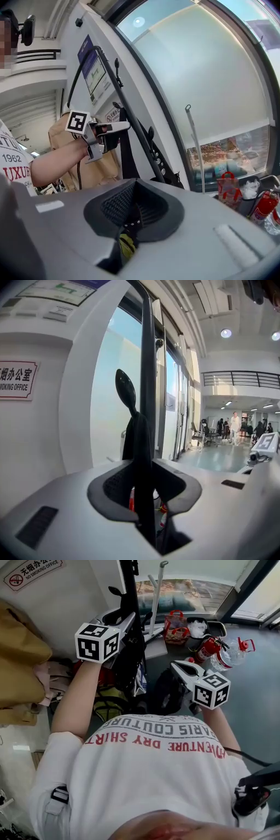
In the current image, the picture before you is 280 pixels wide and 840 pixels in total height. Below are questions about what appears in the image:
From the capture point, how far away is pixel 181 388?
1.707 m

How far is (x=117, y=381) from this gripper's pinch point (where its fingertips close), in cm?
10.8

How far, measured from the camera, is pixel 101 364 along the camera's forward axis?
0.543 m

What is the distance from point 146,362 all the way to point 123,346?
879mm

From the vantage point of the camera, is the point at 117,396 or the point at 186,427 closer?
the point at 117,396

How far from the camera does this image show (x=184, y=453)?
7.573 ft

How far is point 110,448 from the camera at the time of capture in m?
0.671

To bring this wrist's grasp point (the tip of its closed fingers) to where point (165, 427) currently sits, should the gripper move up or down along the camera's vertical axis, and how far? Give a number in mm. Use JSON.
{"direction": "down", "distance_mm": 79}

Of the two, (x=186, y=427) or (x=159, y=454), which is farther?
(x=186, y=427)

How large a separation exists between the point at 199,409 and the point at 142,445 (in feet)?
11.821

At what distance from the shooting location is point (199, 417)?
111.06 inches

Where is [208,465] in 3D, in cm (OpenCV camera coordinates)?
(171.8, 115.1, 157.4)

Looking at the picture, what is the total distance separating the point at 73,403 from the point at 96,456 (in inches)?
20.78

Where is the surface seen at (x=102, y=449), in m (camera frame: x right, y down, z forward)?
(-0.306, 0.240, 0.612)

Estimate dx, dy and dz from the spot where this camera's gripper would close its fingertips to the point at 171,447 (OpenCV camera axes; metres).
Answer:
(0.626, 0.520, 1.488)

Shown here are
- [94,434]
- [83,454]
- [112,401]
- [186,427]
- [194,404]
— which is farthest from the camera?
[194,404]

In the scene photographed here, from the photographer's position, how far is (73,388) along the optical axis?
187 millimetres

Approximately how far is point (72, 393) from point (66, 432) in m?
0.111

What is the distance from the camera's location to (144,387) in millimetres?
114

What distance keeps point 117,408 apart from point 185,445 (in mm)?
2590

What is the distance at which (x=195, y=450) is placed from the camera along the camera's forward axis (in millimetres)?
2549

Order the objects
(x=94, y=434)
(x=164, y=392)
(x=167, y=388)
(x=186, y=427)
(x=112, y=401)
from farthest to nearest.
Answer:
(x=186, y=427) → (x=167, y=388) → (x=164, y=392) → (x=112, y=401) → (x=94, y=434)

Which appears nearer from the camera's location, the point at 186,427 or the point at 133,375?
the point at 133,375

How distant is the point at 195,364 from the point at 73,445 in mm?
4373

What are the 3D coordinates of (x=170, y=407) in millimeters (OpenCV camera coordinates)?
(538, -220, 1404)

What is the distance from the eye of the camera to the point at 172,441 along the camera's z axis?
5.356ft

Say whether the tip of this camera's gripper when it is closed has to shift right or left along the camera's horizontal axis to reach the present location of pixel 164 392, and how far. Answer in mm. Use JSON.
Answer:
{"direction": "right", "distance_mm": 324}
